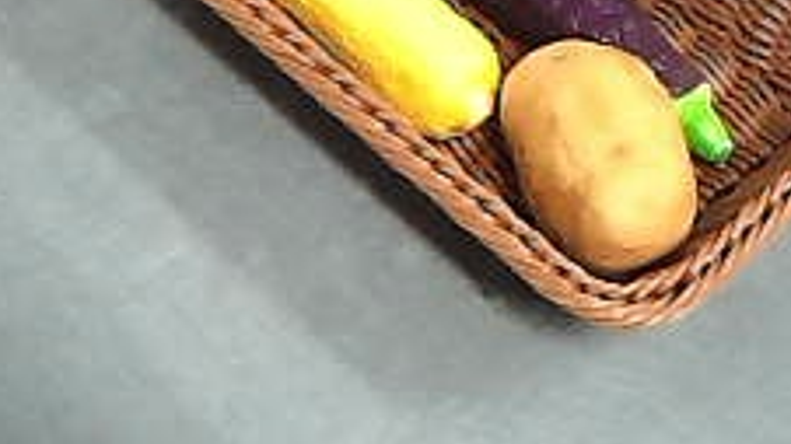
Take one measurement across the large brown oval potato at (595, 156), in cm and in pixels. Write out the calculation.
Physical size ≈ 5.8 cm
Endpoints: (524, 181), (679, 127)
Size in pixels = √((679 − 524)² + (181 − 127)²) = 164 px
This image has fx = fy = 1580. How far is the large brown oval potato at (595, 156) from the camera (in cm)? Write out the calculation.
Depth = focal length × physical size / size in pixels = 1580 × 5.8 / 164 = 55.9 cm
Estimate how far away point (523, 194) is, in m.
0.581
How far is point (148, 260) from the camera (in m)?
0.576
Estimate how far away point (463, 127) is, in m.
0.583
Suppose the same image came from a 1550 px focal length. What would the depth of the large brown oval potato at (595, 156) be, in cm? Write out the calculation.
Depth = focal length × physical size / size in pixels = 1550 × 5.8 / 164 = 54.8 cm
